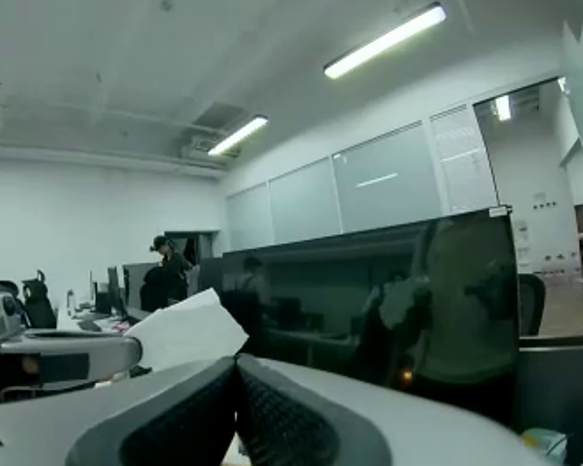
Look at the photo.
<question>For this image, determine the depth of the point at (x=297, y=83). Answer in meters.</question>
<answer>3.45 metres.</answer>
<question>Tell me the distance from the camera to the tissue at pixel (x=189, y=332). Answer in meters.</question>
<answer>0.19 metres.</answer>
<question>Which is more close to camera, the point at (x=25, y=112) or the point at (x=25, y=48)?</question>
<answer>The point at (x=25, y=48).</answer>
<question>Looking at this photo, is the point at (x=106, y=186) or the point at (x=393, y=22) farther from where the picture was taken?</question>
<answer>The point at (x=106, y=186).</answer>
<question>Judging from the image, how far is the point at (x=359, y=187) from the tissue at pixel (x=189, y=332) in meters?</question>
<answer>3.10 metres.</answer>
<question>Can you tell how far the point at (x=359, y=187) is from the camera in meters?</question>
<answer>3.10 metres.</answer>
